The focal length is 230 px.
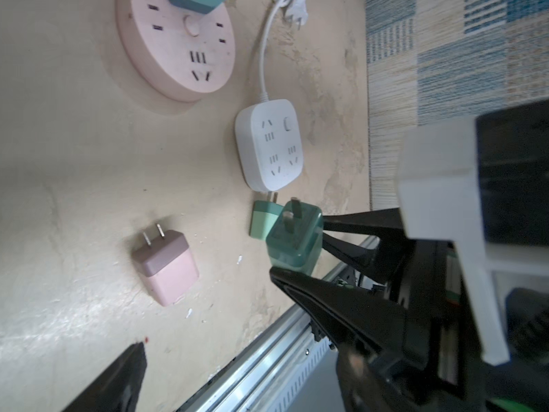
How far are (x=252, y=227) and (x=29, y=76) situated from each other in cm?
23.3

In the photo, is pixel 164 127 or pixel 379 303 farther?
pixel 164 127

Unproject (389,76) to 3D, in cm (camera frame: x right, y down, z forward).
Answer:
(29.9, -32.3, 65.3)

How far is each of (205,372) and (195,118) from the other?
25.3cm

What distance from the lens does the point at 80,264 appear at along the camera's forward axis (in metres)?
0.149

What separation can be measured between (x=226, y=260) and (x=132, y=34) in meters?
0.214

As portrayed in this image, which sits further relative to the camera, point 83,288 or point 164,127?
point 164,127

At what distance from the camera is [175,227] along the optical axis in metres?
0.209

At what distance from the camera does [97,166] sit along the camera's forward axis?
0.507 ft

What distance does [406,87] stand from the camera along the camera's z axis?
63.6cm

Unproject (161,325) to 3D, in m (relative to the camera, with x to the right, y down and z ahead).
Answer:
(-0.105, 0.103, 0.202)

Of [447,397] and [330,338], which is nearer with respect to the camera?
[447,397]

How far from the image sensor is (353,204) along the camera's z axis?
0.590 m

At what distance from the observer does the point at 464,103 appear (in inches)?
23.04

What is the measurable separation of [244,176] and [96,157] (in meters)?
0.158

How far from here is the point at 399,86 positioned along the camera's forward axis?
64.4 cm

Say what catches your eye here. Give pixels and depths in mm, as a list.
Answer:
- pink socket (175, 49): 171 mm

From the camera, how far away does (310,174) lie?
1.353 ft
